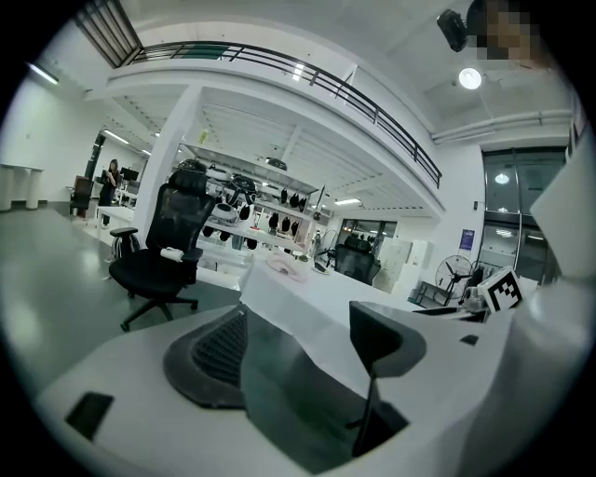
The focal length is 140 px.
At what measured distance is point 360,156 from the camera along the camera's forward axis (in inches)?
74.24

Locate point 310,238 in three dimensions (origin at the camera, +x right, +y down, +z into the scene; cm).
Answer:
(15.3, 2.5, 176.3)

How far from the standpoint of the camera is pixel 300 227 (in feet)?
7.53

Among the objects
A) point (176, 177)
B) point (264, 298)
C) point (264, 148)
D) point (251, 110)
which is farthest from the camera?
point (264, 148)

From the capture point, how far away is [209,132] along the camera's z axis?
2.44 metres

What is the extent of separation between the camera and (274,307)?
56.4 centimetres

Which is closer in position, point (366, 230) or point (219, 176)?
point (219, 176)

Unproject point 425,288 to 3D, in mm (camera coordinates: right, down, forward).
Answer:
(2978, 1210, 2524)

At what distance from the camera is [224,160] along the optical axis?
1.63m

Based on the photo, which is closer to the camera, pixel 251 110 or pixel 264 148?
pixel 251 110

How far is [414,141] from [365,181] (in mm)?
1481

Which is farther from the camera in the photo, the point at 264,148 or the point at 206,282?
the point at 264,148

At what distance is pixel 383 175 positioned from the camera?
2.46 m

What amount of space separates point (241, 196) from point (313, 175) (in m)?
2.78

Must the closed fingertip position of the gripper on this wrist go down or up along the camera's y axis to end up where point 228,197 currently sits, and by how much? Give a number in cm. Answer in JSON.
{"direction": "up", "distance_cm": 48.7}

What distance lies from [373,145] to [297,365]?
2732 millimetres

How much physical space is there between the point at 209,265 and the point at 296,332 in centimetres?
225.3

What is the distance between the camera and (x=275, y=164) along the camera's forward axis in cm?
166.9

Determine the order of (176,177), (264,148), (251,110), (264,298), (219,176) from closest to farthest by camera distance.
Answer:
(264,298), (176,177), (219,176), (251,110), (264,148)

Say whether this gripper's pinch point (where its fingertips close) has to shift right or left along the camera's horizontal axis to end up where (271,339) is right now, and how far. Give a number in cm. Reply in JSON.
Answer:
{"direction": "left", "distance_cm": 23.6}

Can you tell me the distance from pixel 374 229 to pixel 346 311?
500.5cm

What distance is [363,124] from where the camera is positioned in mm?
1536

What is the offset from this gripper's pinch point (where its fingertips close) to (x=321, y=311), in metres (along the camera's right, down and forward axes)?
(0.072, 0.202, 0.333)

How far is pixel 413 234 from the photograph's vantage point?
126.49 inches

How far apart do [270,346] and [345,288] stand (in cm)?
78.8

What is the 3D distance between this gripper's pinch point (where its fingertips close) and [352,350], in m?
0.42

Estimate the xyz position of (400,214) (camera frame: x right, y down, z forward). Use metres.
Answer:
(3.066, -0.668, 3.632)
